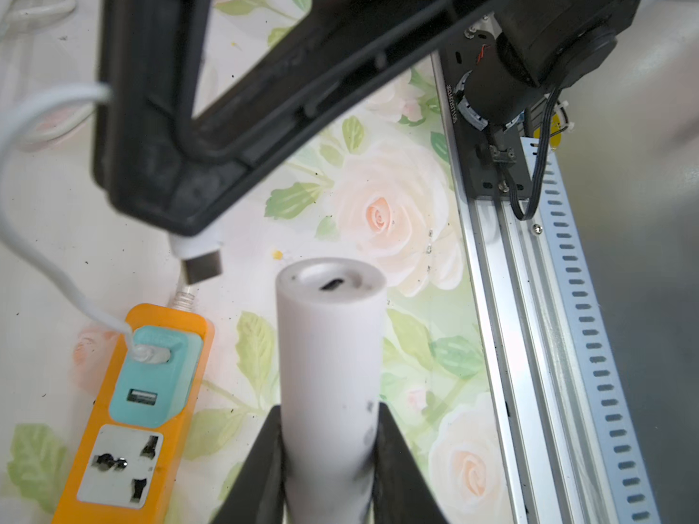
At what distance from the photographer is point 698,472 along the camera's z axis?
304 millimetres

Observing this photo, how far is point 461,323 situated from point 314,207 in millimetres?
156

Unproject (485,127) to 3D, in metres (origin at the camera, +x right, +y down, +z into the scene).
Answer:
(0.137, -0.128, 0.327)

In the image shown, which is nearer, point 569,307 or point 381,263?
point 381,263

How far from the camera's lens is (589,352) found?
0.30 metres

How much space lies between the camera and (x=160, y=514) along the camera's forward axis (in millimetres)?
181

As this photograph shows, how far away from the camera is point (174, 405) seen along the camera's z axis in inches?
7.23

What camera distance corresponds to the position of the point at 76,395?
7.89 inches

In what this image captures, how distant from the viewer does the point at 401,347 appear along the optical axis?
0.26 m

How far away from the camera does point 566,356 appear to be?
0.980 feet

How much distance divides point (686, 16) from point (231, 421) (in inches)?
31.63

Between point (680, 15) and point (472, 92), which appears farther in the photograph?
point (680, 15)

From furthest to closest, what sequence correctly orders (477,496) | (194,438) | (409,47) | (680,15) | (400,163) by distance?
(680,15), (400,163), (477,496), (194,438), (409,47)

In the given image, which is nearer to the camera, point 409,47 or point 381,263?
point 409,47

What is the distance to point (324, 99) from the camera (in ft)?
0.20

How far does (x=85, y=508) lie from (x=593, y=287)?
0.42 meters

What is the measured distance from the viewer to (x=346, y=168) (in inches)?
11.44

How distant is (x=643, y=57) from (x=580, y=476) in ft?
1.66

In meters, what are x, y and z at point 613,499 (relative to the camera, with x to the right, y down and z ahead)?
(0.208, 0.175, 0.277)

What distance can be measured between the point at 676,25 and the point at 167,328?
767mm

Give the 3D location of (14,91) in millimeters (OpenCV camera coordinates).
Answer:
(-266, -127, 232)

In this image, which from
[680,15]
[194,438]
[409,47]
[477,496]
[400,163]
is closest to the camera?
[409,47]

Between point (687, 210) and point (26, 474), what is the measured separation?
0.64m
